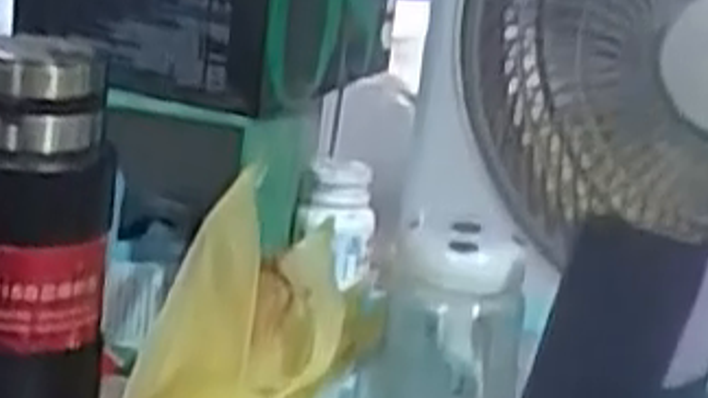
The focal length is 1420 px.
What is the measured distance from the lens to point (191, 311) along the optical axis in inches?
27.07

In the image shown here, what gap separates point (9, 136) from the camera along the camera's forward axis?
63.3 cm

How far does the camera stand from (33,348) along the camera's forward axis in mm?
659

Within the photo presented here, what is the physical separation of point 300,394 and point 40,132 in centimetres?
17.6

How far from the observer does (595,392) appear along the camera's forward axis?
70.6 centimetres

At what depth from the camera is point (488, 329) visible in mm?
824

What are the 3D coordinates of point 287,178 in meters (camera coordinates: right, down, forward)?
(-0.041, -0.013, 0.876)

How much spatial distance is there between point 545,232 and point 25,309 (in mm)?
378

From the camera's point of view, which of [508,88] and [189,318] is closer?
[189,318]

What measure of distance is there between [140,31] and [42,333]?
0.669ft

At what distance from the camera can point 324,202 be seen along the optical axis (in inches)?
34.01

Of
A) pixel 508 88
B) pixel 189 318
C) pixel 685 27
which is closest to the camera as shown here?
pixel 189 318

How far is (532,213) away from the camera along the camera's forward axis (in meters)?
0.886

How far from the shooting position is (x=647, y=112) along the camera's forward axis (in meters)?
0.901

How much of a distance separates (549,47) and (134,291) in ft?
0.934

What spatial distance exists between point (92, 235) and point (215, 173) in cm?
14.8

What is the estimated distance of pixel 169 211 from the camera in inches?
34.28

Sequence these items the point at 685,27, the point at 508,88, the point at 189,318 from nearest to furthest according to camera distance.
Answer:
1. the point at 189,318
2. the point at 685,27
3. the point at 508,88

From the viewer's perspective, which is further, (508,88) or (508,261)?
(508,88)

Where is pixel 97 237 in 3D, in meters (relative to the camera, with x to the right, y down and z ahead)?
(-0.122, 0.018, 0.666)

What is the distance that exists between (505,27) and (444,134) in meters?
0.142

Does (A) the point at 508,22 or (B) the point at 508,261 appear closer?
(B) the point at 508,261

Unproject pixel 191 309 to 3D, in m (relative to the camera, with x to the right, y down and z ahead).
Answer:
(-0.079, 0.054, 0.688)
